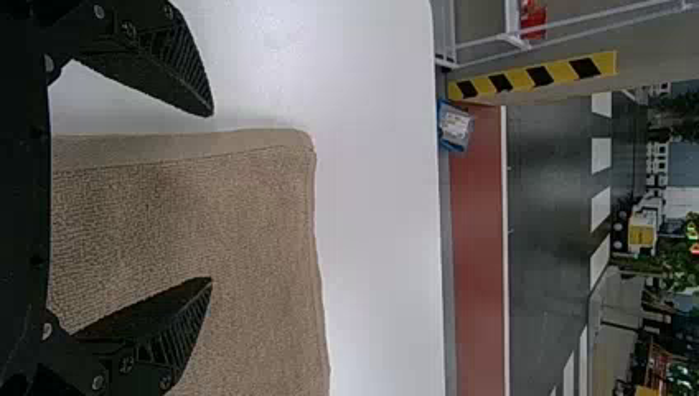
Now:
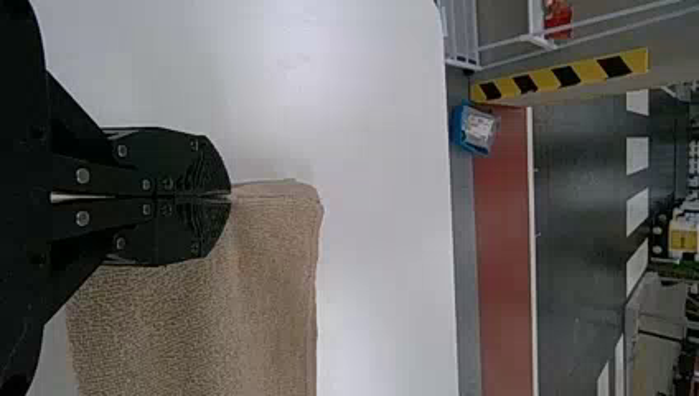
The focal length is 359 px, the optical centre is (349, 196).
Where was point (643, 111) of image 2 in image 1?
[607, 113]
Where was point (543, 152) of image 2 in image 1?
[515, 151]
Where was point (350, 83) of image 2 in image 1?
[342, 67]
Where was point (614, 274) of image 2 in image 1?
[579, 268]
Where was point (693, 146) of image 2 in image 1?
[649, 147]
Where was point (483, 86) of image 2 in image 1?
[460, 84]
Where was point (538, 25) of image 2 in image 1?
[514, 25]
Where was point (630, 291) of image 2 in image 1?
[594, 284]
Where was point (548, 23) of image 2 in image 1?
[523, 24]
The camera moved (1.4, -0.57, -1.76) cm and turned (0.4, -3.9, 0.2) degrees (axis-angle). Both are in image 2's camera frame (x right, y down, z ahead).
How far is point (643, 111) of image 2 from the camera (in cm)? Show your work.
Match in image 1: (607, 113)
Lens distortion: small
Without the rotation = (607, 113) rotated by (-0.4, 3.9, -0.2) degrees = (645, 110)
Disparity in x = 645 - 643 = 2 px, too small to triangulate
Depth ≈ 619.5 cm
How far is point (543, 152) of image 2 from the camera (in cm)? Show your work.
Match in image 1: (515, 151)
Lens distortion: small
Without the rotation = (515, 151) rotated by (-0.4, 3.9, -0.2) degrees = (545, 151)
Disparity in x = 545 - 543 = 2 px, too small to triangulate
Depth ≈ 292.9 cm
